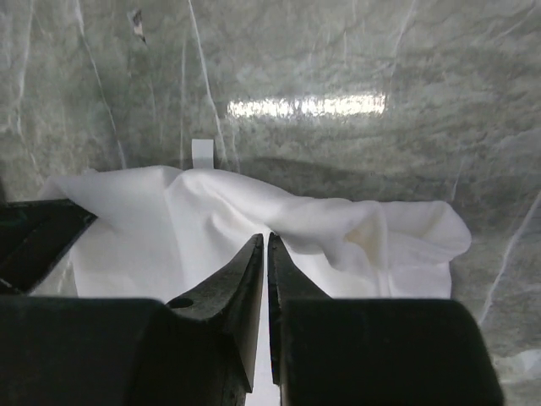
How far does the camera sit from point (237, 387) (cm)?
7.3 centimetres
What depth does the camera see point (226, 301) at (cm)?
7.5 centimetres
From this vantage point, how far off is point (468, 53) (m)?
0.139 metres
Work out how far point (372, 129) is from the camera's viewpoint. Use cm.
16.6 centimetres
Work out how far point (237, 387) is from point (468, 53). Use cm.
15.2 centimetres
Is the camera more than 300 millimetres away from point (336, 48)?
no
